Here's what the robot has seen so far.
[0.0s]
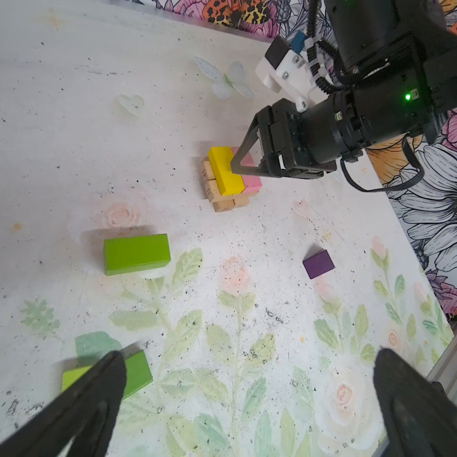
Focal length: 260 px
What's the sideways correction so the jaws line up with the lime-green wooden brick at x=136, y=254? left: 4.5 in
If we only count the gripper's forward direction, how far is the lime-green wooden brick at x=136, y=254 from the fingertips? about 6.2 in
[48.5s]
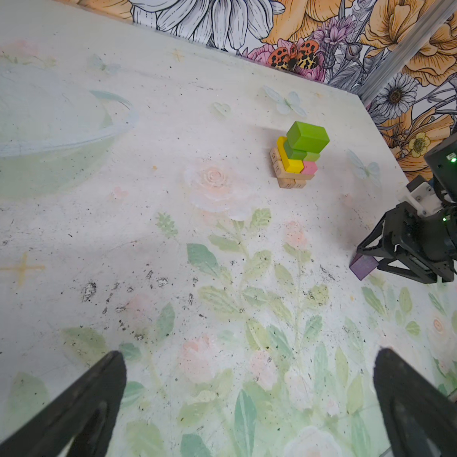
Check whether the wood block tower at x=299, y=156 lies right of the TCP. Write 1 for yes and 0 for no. 1
